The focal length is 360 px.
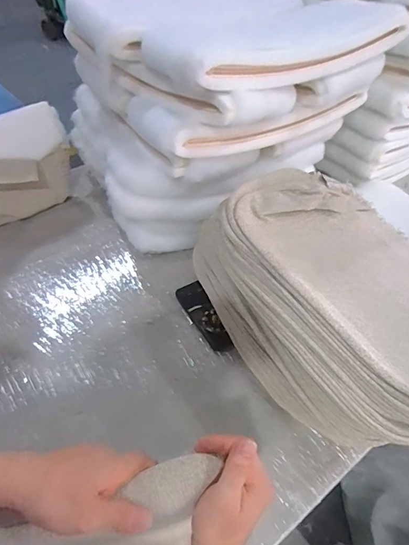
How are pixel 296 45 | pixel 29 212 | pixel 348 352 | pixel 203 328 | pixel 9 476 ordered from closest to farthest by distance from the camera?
1. pixel 9 476
2. pixel 348 352
3. pixel 296 45
4. pixel 203 328
5. pixel 29 212

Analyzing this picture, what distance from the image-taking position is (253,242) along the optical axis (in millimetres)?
572

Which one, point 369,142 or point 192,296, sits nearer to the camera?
point 192,296

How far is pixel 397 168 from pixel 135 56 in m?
0.75

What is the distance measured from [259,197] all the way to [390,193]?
41.6cm

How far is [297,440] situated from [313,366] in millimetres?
181

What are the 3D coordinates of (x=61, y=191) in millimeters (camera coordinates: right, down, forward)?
(-366, -205, 946)

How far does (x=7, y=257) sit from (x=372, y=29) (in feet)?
2.85

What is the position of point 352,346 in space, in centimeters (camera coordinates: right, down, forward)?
(19.7, 9.9, 47.8)

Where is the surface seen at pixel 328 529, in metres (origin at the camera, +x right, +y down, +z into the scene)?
(0.394, 0.816, 1.113)

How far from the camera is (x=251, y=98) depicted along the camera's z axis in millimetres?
576

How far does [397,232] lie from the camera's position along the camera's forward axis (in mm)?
662

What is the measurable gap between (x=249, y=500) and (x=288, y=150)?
64.3 cm

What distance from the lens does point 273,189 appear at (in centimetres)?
65.0

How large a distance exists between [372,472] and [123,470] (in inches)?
39.84

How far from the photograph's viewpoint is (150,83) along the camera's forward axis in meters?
0.68

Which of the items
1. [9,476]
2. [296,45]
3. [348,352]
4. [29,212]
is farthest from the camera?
[29,212]

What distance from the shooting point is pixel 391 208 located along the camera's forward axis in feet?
2.72

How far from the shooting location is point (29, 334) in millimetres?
712

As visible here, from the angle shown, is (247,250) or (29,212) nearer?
(247,250)

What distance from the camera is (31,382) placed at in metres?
0.65

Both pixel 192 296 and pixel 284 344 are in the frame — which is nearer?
pixel 284 344

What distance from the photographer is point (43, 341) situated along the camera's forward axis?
2.306 ft
